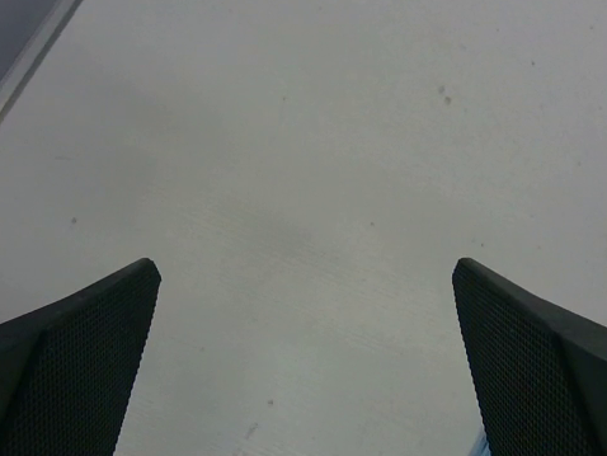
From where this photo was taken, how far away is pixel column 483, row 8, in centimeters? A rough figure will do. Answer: 45 cm
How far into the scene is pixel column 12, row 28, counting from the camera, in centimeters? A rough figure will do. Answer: 39 cm
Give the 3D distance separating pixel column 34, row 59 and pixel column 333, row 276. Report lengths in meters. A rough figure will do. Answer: 0.29 m
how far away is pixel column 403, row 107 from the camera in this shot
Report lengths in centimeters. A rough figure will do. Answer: 42 cm
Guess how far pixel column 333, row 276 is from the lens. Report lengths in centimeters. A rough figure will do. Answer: 38 cm
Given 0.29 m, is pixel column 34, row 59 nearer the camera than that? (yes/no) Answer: no
